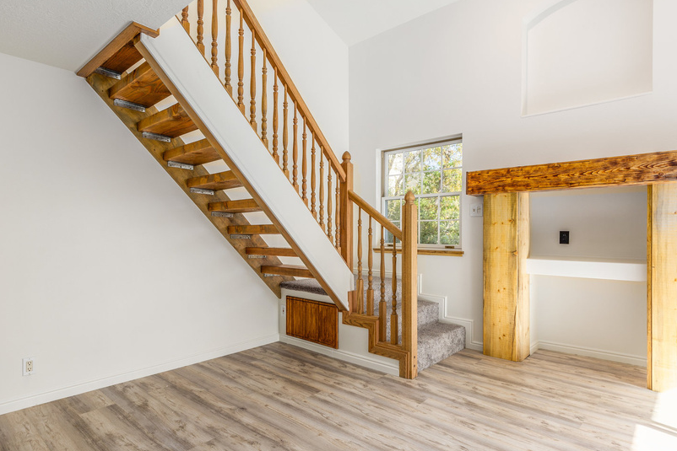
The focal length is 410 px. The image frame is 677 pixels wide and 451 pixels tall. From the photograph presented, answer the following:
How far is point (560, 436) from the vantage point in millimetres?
2352

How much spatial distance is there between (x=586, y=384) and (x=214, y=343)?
3.06 m

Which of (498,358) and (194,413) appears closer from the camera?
(194,413)

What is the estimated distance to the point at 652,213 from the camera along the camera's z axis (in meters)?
2.99

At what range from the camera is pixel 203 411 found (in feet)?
8.49

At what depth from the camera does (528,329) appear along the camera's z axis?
12.4ft

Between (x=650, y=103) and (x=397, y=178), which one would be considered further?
(x=397, y=178)

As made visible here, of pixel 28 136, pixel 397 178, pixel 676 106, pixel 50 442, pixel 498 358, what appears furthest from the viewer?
pixel 397 178

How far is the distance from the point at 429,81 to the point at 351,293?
244cm

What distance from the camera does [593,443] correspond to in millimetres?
2271

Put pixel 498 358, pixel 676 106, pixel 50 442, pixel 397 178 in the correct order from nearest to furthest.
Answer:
pixel 50 442
pixel 676 106
pixel 498 358
pixel 397 178

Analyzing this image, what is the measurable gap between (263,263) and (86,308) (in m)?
1.57

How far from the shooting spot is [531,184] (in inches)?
135

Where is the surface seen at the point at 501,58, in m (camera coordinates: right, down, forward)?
(1.51, -1.55, 3.92)

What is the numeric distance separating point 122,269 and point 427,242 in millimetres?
3038

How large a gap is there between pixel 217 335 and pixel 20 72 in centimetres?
254

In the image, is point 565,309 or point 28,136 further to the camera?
point 565,309

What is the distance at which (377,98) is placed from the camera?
16.1 feet

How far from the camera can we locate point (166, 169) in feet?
10.9

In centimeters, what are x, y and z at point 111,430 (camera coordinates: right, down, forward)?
(-136, 123, 232)

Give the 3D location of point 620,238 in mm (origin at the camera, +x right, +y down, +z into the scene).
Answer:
(2333, 111, 3509)

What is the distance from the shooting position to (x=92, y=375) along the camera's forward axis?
291 cm

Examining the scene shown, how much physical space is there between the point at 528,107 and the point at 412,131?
3.79 feet
